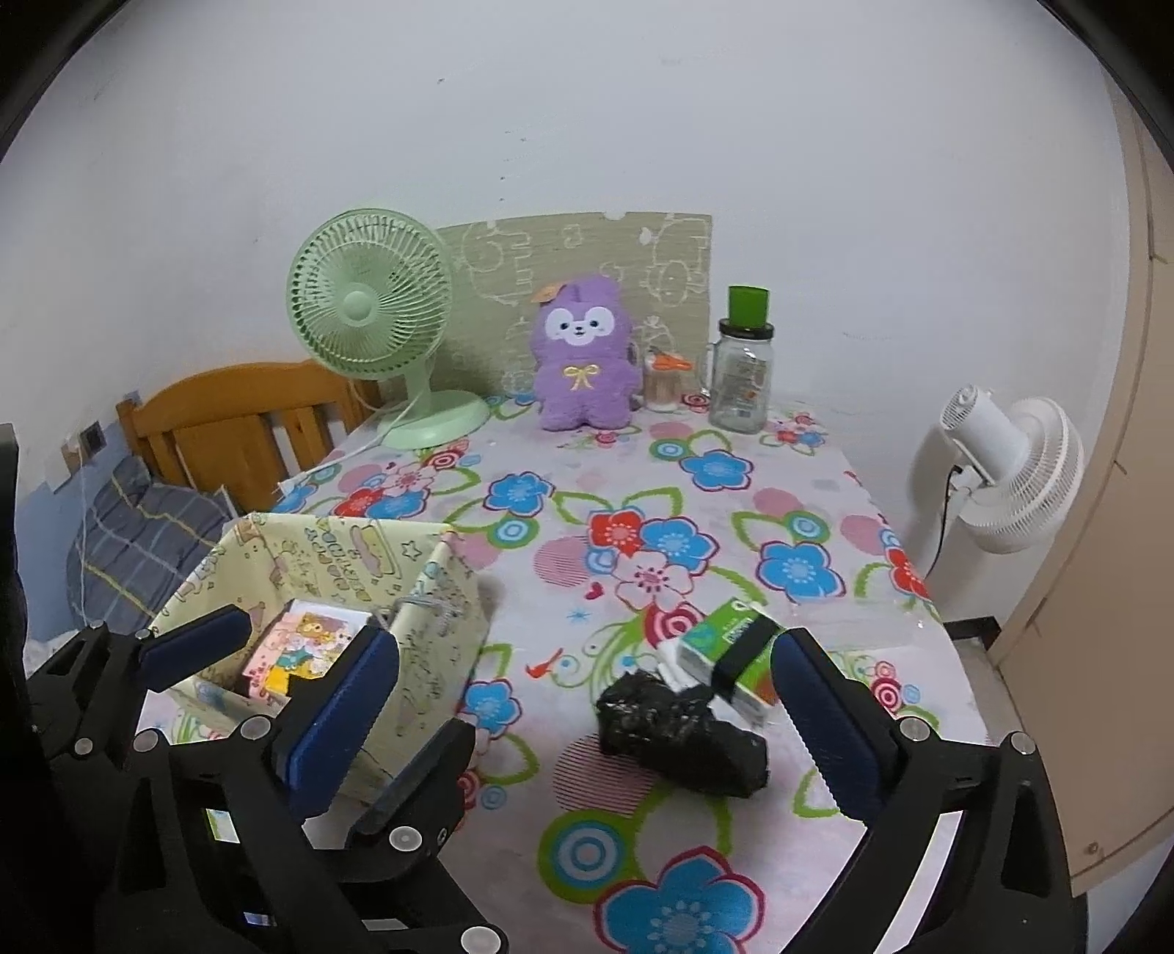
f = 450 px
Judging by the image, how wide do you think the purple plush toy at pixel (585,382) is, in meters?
Around 0.123 meters across.
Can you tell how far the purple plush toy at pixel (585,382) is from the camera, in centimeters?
The purple plush toy at pixel (585,382) sits about 55.8 centimeters away.
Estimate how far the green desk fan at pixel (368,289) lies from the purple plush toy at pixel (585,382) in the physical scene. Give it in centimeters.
Around 28.9 centimeters, point to point.
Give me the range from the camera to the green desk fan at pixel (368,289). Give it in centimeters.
41.6 centimeters or so.
